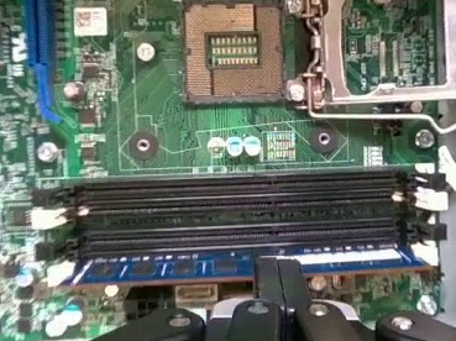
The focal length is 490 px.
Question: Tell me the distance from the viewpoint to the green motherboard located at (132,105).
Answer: 19.9 cm

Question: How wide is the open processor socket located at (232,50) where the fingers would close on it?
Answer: 3.9 cm

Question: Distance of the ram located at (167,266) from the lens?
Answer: 18.9 cm

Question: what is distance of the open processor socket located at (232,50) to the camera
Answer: 20.0 cm

